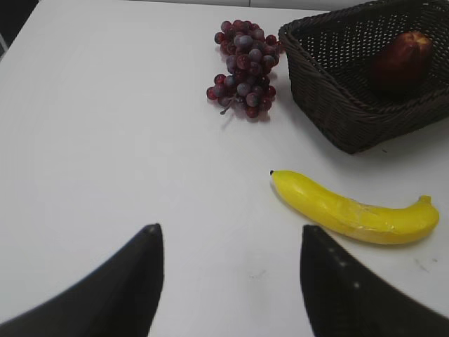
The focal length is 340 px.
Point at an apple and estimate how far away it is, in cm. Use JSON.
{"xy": [401, 59], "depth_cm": 44.9}
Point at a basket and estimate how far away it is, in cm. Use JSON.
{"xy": [330, 113], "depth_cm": 40.3}
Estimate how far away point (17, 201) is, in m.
0.36
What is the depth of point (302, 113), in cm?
47.6
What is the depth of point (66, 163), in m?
0.39
